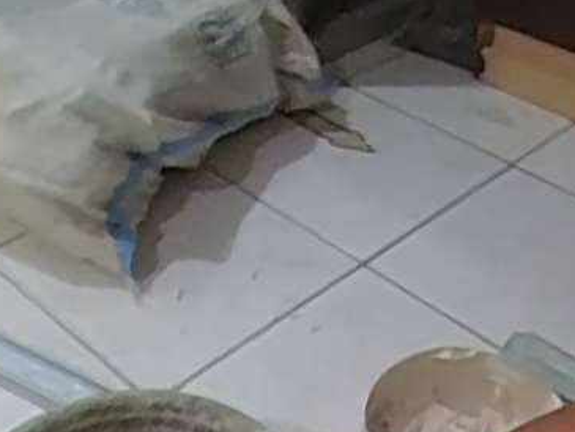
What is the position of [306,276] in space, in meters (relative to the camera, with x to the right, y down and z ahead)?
(0.020, 0.064, 1.017)

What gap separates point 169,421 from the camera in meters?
0.694

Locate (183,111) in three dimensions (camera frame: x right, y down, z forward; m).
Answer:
(-0.116, -0.117, 1.065)

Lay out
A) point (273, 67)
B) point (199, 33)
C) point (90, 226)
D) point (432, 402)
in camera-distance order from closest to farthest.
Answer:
point (432, 402) → point (90, 226) → point (199, 33) → point (273, 67)

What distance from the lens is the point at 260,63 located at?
3.769ft

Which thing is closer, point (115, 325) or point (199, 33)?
point (115, 325)

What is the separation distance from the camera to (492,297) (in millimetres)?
1019

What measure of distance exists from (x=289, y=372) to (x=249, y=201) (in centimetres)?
25.7

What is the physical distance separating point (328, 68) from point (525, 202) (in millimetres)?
312

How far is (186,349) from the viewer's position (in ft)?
3.063

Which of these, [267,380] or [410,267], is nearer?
[267,380]

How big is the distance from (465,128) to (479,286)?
28.8 centimetres

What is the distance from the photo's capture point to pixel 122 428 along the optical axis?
2.279 ft

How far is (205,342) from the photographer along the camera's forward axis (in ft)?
3.062

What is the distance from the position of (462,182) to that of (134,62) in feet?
1.510

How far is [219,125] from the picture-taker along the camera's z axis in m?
1.164

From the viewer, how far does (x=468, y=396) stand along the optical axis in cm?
87.1

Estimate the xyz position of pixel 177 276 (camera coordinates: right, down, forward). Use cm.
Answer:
(-11.6, 6.4, 101.4)

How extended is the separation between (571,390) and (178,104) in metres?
0.500

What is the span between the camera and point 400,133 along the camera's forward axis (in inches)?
48.59

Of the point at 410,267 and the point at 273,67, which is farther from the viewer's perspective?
the point at 273,67

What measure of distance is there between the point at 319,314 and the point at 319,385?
0.092m

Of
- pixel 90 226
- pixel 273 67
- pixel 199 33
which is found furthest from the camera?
pixel 273 67
